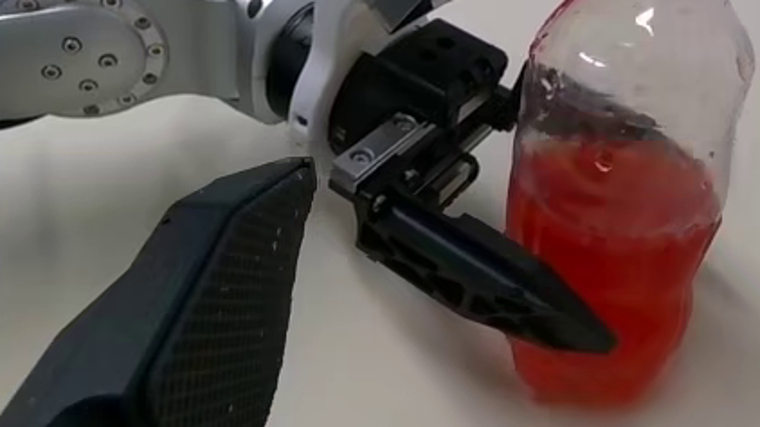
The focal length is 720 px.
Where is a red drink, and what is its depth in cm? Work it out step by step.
Pixel: (609, 263)
Endpoints: (521, 99), (732, 145)
Span in the image = sqrt((732 - 521)**2 + (145 - 99)**2) = 216 px
Real span ~ 5.5 cm
Distance from the camera = focal length * real span / span in the image = 720 * 5.5 / 216 = 18.3 cm
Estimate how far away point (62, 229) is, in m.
0.31
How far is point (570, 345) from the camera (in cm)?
18.5
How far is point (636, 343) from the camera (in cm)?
20.5
